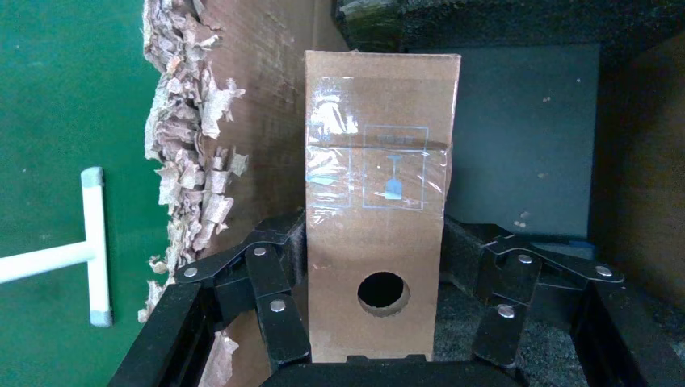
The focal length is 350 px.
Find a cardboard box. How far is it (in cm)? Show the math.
Position in the image: (376, 161)
Edges: (306, 206), (443, 210)
Apparent size = sqrt((443 - 306)^2 + (210 - 206)^2) = 137 px
True size: about 5.5 cm
Depth = focal length * true size / apparent size = 350 * 5.5 / 137 = 14.1 cm
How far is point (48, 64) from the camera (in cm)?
35.2
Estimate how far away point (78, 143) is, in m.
0.360
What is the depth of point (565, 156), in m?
0.303
